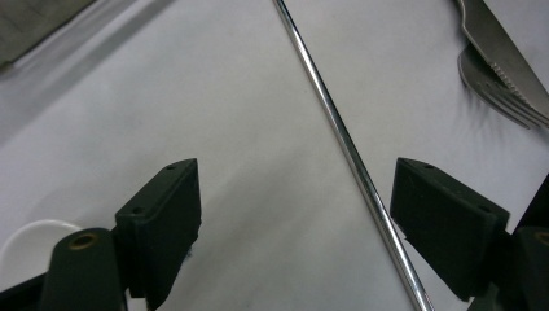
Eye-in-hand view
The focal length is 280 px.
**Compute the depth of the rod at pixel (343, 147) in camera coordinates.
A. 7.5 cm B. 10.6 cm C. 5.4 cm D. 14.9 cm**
D. 14.9 cm

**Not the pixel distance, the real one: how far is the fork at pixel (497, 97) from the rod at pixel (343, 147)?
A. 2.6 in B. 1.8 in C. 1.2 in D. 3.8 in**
D. 3.8 in

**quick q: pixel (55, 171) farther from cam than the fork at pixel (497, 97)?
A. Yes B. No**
B. No

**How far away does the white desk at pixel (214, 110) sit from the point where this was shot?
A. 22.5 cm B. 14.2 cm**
B. 14.2 cm

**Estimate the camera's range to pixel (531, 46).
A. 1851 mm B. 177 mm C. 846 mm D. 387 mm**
B. 177 mm

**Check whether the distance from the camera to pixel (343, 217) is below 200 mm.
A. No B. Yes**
B. Yes

